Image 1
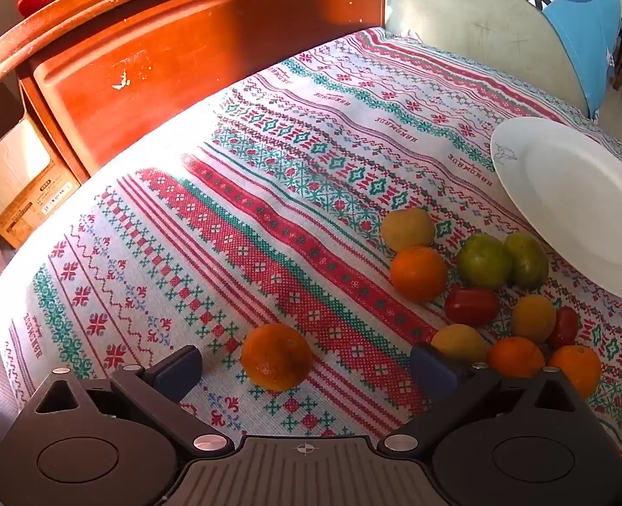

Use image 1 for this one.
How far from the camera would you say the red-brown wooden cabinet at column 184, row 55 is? Around 0.233 m.
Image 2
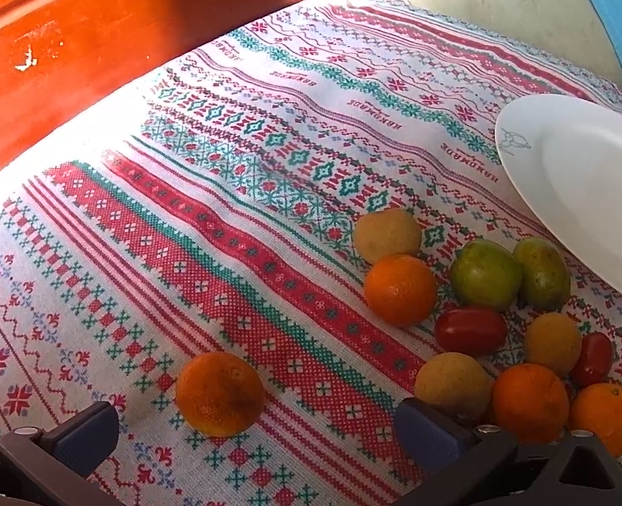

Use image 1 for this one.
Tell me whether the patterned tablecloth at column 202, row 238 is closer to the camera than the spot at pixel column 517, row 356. no
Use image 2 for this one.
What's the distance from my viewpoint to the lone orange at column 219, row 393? Approximately 0.130 m.
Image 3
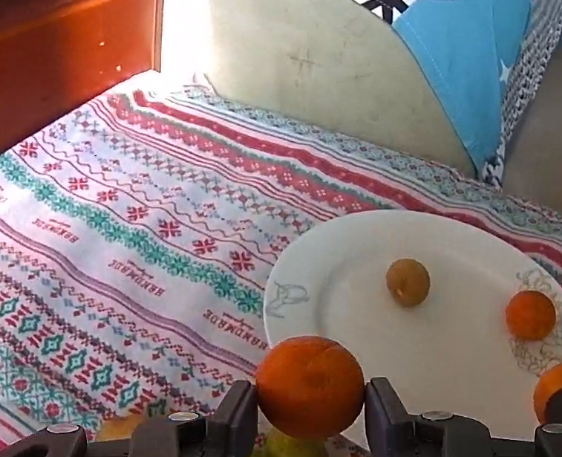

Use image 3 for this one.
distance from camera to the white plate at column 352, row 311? It's about 0.317 m away.
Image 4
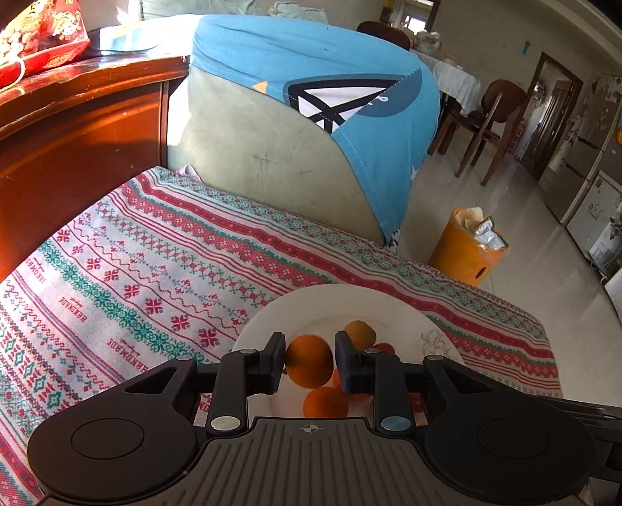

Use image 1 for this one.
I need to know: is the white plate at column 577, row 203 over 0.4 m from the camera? no
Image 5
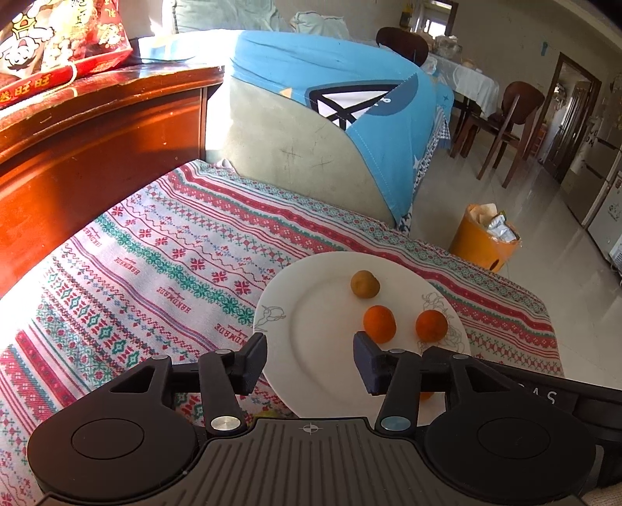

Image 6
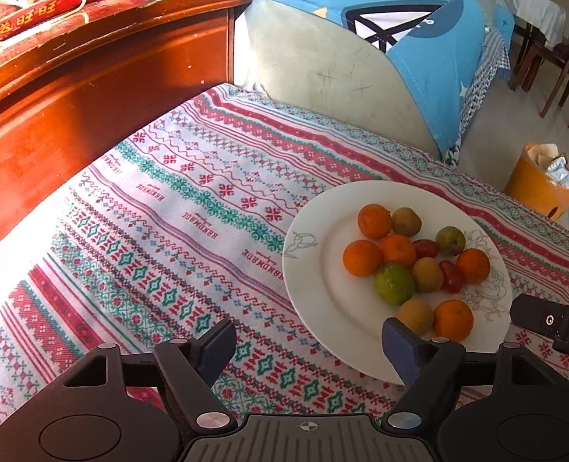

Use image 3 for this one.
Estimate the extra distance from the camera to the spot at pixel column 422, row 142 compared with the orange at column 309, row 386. Estimated 0.312 m.
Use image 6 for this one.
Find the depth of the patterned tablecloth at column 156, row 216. 0.281 m from the camera.
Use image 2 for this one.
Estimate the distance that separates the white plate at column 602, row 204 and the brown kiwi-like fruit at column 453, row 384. Around 0.171 m.
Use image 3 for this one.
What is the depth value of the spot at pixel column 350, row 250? The camera is 0.352 m from the spot at pixel column 350, row 250.
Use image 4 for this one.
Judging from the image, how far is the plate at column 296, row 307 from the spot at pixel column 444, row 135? ~2.199 m
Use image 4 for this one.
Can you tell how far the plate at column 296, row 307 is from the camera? 0.236 m.
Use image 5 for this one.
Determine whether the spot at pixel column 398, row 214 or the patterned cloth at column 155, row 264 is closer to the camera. The closer one is the patterned cloth at column 155, row 264.
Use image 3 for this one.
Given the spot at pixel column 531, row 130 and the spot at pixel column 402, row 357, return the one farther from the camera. My answer is the spot at pixel column 531, row 130.
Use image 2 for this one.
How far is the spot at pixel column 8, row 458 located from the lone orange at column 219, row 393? Around 0.073 m, point to point.
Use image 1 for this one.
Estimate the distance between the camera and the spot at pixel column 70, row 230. 0.203 m.
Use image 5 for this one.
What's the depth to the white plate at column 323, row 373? Depth: 0.216 m.
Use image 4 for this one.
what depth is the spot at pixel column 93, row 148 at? Roughly 0.218 m from the viewpoint.
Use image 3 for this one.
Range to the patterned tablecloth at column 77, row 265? That's 0.321 m.
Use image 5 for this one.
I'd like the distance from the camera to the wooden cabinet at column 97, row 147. 0.231 m or so.
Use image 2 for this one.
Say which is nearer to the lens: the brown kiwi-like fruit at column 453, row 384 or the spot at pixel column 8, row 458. The spot at pixel column 8, row 458, it seems.
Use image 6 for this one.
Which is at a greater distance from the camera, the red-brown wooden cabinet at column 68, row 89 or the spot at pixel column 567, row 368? The red-brown wooden cabinet at column 68, row 89 is the more distant one.
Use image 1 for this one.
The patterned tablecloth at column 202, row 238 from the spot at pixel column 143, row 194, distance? It's about 0.072 m.
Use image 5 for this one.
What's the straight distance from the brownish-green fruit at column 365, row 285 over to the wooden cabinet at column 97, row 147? roughly 0.320 m
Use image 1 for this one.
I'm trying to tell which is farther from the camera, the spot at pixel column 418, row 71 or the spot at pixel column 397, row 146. Probably the spot at pixel column 418, row 71.
